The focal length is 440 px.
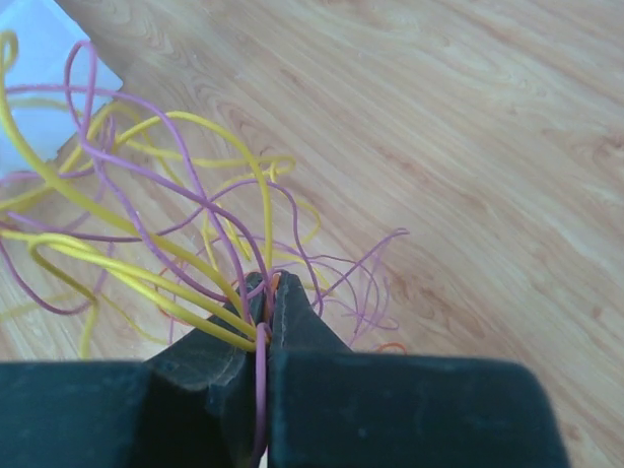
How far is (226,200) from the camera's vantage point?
0.41 m

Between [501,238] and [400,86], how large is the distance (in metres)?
0.16

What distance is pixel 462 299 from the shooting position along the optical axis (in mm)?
339

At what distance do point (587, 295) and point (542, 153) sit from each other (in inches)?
4.49

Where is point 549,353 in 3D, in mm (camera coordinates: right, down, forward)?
(167, 84, 316)

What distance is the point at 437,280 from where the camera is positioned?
0.35 meters

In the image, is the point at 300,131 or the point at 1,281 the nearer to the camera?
the point at 300,131

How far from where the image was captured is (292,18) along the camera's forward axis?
0.45m

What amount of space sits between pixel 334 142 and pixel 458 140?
106 millimetres

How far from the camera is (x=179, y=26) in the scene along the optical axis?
0.49m

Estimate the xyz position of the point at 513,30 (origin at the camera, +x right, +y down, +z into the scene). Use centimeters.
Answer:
(17.7, -17.8, 39.1)

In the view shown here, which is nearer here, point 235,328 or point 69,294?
point 235,328

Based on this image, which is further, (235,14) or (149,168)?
(235,14)

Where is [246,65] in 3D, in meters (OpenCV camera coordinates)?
(-0.069, -0.176, 0.451)

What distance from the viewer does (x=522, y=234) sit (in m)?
0.34

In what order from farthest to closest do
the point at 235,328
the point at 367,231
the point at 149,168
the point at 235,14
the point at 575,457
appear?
1. the point at 235,14
2. the point at 149,168
3. the point at 367,231
4. the point at 575,457
5. the point at 235,328

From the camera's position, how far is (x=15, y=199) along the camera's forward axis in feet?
1.53

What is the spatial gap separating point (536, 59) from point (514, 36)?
0.097ft

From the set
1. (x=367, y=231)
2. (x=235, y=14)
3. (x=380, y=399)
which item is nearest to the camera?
(x=380, y=399)

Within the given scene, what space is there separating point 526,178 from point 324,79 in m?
0.20

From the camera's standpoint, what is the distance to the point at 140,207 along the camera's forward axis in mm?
432

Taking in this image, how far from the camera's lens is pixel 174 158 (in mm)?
436

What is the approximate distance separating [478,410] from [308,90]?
1.377ft
